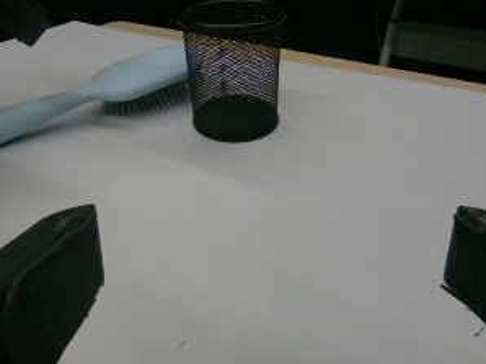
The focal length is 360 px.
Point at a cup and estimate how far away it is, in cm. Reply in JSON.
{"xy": [232, 26], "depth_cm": 25.0}
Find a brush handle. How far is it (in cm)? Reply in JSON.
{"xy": [7, 123], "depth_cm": 30.5}
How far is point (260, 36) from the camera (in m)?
0.263
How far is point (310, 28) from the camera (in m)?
1.773
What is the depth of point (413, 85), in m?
0.401
